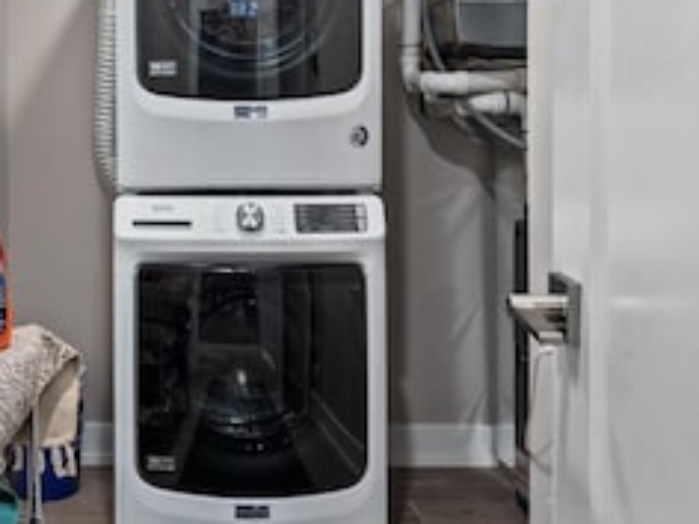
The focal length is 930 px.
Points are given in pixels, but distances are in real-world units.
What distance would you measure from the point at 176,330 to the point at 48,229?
95 cm

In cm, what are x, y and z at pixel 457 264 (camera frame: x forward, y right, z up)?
(330, 34, 0)

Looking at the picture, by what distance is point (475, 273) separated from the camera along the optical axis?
3.32 m

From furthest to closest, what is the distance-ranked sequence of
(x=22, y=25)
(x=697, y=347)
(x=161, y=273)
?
1. (x=22, y=25)
2. (x=161, y=273)
3. (x=697, y=347)

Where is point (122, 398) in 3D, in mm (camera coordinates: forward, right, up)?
(2330, -573, -337)

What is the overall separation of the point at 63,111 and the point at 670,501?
265 centimetres

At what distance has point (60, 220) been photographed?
3051 mm

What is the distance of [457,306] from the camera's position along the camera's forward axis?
332 cm

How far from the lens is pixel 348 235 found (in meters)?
2.33

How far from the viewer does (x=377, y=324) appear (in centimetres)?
239

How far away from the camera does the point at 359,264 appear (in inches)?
92.9

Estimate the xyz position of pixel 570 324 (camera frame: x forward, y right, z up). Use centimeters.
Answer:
(90, 19, -5)

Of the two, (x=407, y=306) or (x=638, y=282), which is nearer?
(x=638, y=282)

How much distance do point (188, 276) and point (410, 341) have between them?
1174 mm

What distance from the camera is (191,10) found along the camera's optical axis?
2.29 m

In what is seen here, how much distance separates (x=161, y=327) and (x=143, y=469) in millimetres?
352

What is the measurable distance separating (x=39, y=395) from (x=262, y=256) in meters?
0.91

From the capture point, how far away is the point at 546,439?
6.89 feet

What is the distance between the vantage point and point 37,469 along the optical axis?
4.96 ft

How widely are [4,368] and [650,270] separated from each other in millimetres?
926

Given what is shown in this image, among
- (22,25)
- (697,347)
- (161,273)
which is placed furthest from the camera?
(22,25)

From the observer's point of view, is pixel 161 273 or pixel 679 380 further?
pixel 161 273
